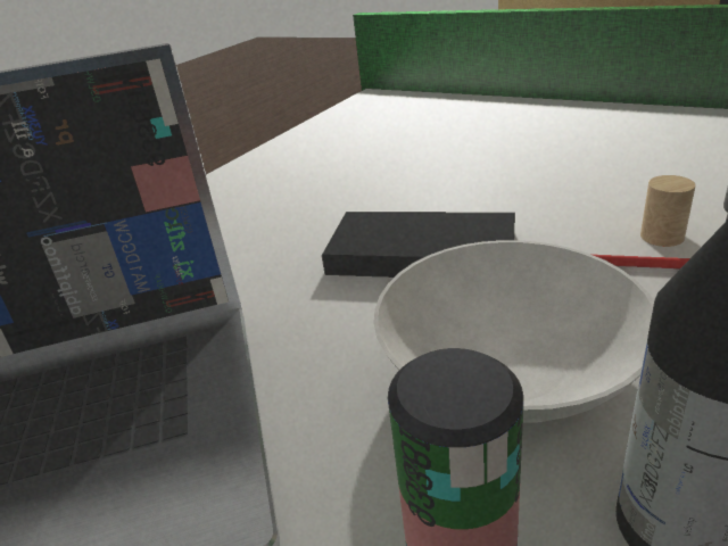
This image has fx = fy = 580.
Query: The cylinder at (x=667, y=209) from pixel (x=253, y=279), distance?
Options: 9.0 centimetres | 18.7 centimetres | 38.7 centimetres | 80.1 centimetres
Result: 38.7 centimetres
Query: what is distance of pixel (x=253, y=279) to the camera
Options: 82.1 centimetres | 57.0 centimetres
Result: 57.0 centimetres
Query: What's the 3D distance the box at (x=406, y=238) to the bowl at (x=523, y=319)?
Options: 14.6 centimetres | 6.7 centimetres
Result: 14.6 centimetres
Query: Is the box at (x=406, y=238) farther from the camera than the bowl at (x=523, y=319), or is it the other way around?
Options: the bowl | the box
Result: the box
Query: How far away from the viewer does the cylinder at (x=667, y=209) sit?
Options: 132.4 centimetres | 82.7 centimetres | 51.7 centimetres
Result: 51.7 centimetres
